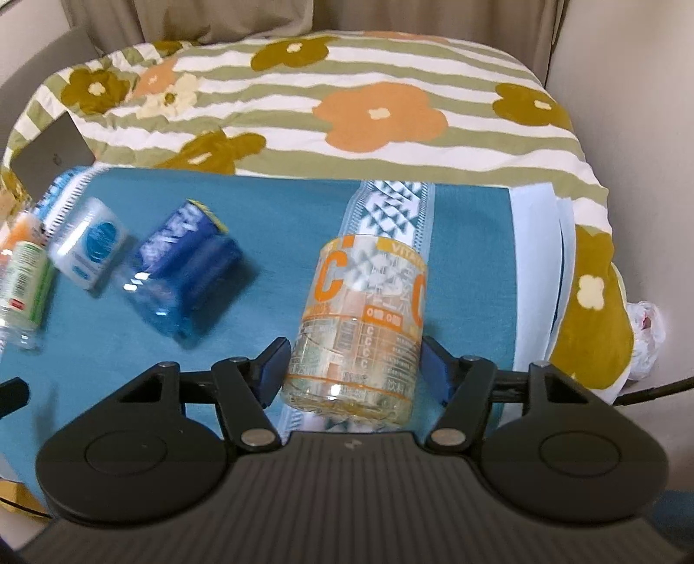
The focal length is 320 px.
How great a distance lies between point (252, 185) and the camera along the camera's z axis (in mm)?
297

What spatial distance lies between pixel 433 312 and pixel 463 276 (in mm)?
38

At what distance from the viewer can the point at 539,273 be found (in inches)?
7.93

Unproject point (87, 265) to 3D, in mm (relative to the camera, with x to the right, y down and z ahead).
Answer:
(-238, -1, 221)

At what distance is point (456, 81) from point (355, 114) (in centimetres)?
30.6

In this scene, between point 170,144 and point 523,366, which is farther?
point 170,144

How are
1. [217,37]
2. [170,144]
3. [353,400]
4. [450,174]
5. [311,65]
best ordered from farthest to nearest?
[217,37]
[311,65]
[170,144]
[450,174]
[353,400]

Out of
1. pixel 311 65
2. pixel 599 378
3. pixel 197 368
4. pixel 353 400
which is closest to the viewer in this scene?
pixel 353 400

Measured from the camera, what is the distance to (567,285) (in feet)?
0.55

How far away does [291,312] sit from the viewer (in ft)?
0.74

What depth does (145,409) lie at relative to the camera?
0.06 meters

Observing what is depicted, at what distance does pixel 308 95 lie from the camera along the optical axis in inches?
27.37

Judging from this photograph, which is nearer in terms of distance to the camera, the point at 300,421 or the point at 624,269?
the point at 300,421

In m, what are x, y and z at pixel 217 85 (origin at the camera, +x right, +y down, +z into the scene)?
(-0.399, -0.539, 0.797)

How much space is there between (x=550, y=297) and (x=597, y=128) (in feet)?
2.70

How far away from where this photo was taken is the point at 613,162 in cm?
58.3

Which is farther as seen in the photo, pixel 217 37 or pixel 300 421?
pixel 217 37

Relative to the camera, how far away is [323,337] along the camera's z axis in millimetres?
118

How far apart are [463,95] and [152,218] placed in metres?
0.71

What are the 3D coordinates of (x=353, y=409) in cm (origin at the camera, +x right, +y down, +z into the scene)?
(0.1, 5.1, 10.9)

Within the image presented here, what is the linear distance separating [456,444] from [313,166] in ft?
1.85

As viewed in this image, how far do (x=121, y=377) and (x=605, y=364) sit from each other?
517 mm

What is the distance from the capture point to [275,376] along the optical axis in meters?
0.11
